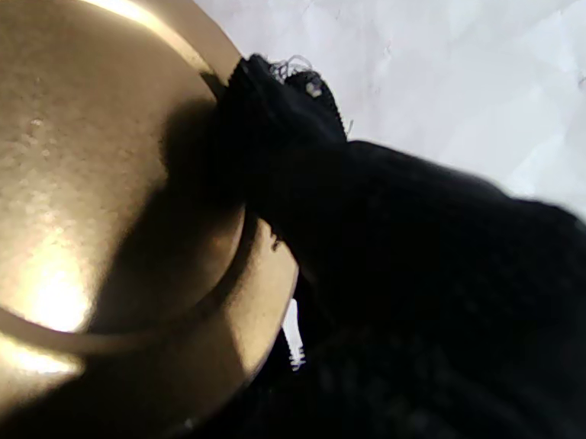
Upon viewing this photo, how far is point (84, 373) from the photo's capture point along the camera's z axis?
0.065m

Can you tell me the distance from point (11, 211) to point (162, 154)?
0.032 metres

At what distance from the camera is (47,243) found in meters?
0.065

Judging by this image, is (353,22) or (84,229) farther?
(353,22)

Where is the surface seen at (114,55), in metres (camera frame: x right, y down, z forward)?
(-0.036, -0.033, 0.077)

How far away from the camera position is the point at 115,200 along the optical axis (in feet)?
0.249

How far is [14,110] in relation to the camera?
0.063m

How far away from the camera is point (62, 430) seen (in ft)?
0.197

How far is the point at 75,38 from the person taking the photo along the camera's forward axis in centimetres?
7.2

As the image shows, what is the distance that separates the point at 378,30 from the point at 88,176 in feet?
0.703

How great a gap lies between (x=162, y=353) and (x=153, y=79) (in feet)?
0.183

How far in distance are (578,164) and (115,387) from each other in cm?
25.1

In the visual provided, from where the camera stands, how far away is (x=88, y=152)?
2.87 inches

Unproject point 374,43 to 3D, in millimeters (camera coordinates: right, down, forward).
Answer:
(45, -101, 242)

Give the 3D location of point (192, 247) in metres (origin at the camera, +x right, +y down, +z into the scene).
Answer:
(-0.022, 0.006, 0.087)

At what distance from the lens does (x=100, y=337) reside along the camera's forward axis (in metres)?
0.069

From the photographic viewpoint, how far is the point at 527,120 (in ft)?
0.784

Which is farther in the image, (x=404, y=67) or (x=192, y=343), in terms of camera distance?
(x=404, y=67)

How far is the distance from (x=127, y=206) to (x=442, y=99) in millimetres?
208

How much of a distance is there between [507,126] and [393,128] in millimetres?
57

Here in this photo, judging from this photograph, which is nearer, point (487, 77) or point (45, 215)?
point (45, 215)
